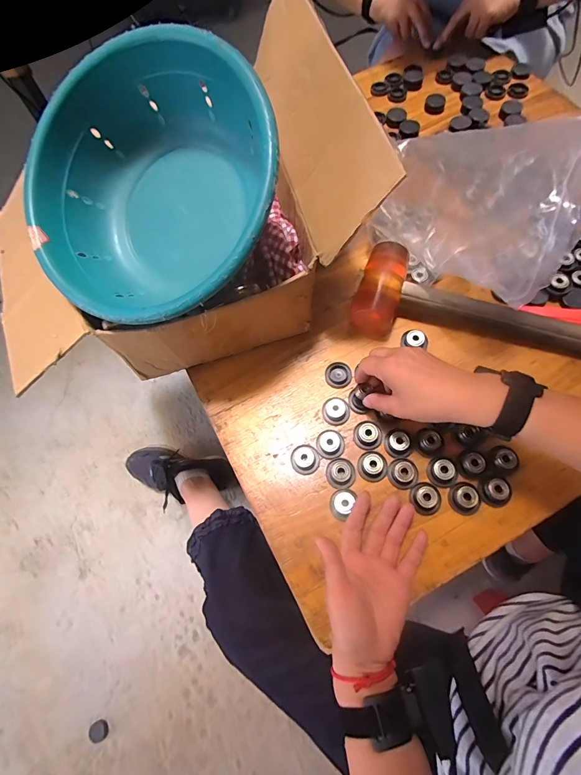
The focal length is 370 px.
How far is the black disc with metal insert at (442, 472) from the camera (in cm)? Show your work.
Opposite edges: (427, 472), (457, 472)
Actual span ≈ 3.4 cm
Apparent span = 457 − 427 = 30 px
Distance = focal length × actual span / apparent span = 370 × 3.4 / 30 = 41.9 cm
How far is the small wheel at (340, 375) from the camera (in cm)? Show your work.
Opposite edges: (324, 375), (352, 375)
Actual span ≈ 3.5 cm
Apparent span = 352 − 324 = 28 px
Distance = focal length × actual span / apparent span = 370 × 3.5 / 28 = 46.2 cm
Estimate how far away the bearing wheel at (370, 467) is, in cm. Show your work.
Opposite edges: (373, 451), (373, 482)
Actual span ≈ 3.4 cm
Apparent span = 482 − 451 = 31 px
Distance = focal length × actual span / apparent span = 370 × 3.4 / 31 = 40.6 cm
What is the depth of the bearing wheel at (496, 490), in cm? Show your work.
Opposite edges: (480, 491), (512, 491)
Actual span ≈ 3.4 cm
Apparent span = 512 − 480 = 32 px
Distance = focal length × actual span / apparent span = 370 × 3.4 / 32 = 39.3 cm
